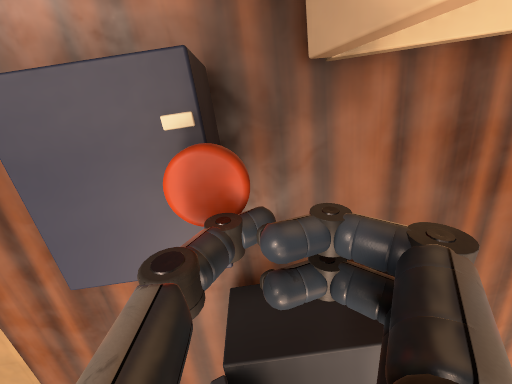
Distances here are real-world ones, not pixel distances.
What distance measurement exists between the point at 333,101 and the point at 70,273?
0.767 feet

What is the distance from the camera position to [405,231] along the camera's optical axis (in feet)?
0.236

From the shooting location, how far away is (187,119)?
0.124 meters

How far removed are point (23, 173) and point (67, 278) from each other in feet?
0.252

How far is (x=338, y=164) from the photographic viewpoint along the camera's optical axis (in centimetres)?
20.1

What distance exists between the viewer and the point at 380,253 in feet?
0.239

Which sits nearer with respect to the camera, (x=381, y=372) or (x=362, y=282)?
(x=381, y=372)

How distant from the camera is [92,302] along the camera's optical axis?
242 mm

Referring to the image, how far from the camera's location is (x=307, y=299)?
9.0 cm

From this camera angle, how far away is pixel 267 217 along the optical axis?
11.5 centimetres

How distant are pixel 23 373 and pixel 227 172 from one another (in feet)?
7.374

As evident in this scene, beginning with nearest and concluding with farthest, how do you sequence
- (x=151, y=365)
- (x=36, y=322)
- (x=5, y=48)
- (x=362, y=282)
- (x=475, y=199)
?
(x=151, y=365), (x=362, y=282), (x=5, y=48), (x=475, y=199), (x=36, y=322)

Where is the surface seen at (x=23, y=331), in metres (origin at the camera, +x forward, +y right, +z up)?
(0.252, -0.260, -0.156)

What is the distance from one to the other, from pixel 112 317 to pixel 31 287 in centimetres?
8.5

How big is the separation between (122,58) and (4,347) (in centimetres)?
210.4

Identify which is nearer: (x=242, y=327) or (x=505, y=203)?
(x=242, y=327)

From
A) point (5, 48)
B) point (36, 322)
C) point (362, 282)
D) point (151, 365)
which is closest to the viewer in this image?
point (151, 365)

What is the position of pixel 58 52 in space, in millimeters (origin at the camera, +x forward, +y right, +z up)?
(164, -143, 101)

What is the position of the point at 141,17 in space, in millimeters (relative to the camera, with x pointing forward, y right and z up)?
(159, -81, 123)

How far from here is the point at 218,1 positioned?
0.157m

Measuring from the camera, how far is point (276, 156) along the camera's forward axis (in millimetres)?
196

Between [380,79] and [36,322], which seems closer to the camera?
[380,79]

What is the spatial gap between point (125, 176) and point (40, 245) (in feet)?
0.535
